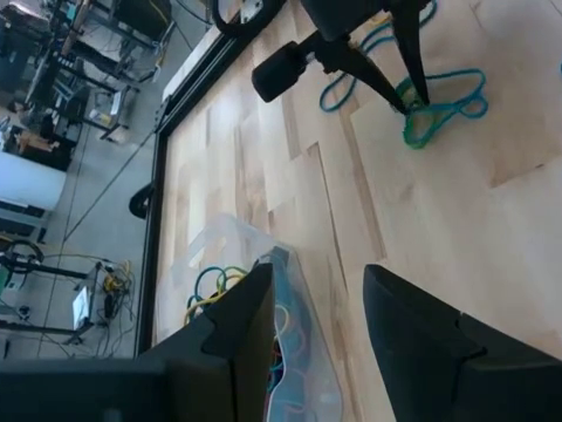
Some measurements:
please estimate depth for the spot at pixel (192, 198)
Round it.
0.6 meters.
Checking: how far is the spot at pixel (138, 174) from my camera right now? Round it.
3.5 meters.
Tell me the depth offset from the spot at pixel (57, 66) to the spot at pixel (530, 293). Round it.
-3.4 meters.
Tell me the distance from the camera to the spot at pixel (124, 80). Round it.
4.2 meters.
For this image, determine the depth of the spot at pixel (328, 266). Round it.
0.3 meters.
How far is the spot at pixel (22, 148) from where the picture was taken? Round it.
4.7 meters.
